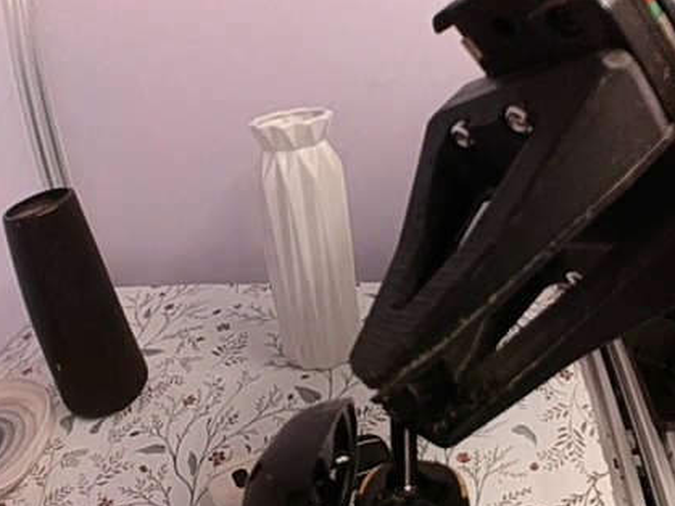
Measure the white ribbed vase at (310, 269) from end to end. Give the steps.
True size ≈ 24.7 cm
Endpoints: (292, 109), (322, 368)
Size in the image = sqrt((322 - 292)^2 + (368 - 109)^2) = 261 px
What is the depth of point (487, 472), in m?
0.41
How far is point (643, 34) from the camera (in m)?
0.09
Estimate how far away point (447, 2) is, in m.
0.54
